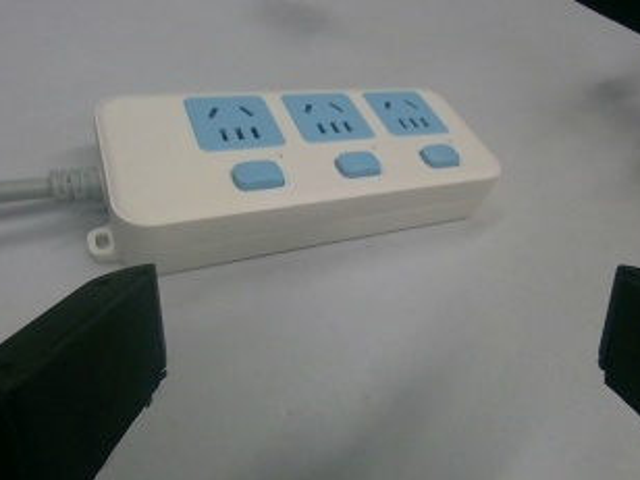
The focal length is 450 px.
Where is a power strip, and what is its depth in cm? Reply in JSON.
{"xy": [248, 175], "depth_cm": 16.0}
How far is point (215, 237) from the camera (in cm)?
15.5
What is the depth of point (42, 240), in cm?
15.8
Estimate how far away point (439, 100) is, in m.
0.231
